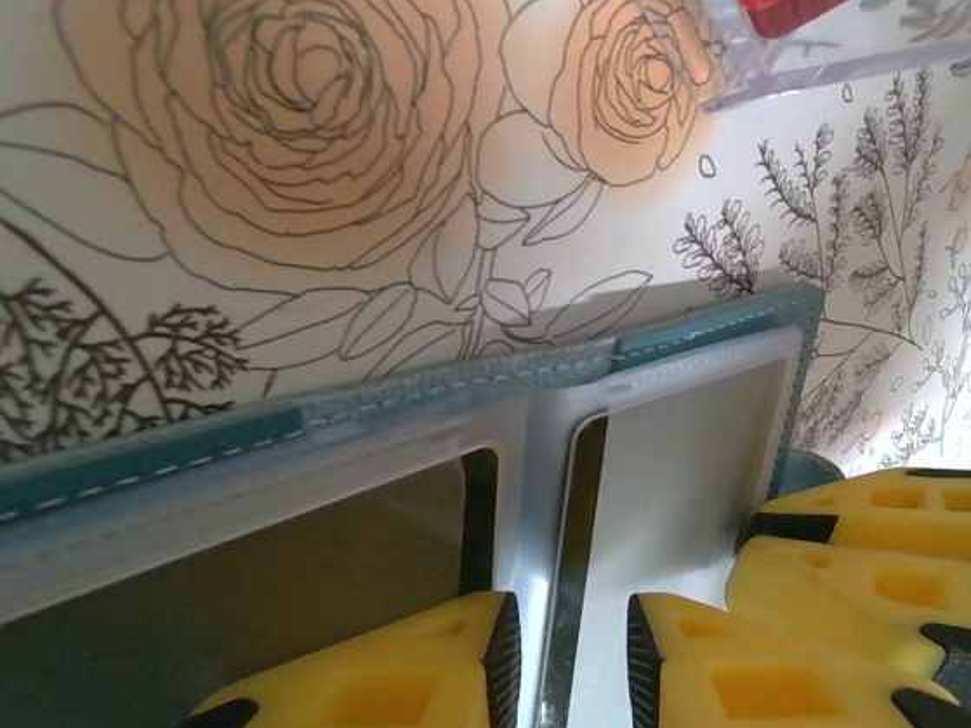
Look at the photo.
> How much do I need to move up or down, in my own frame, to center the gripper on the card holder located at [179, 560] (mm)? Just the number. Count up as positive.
28
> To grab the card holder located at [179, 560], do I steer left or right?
left
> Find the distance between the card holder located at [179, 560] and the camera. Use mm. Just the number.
64
